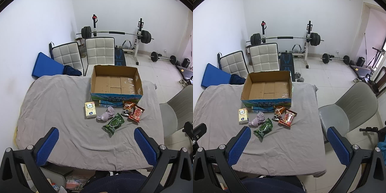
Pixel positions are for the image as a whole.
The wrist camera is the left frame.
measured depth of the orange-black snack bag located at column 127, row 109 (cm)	52
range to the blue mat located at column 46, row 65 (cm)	83
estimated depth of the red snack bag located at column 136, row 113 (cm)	51
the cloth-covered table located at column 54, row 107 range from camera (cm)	57
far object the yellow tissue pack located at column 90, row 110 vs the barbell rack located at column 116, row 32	barbell rack
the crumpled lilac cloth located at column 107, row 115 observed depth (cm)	51
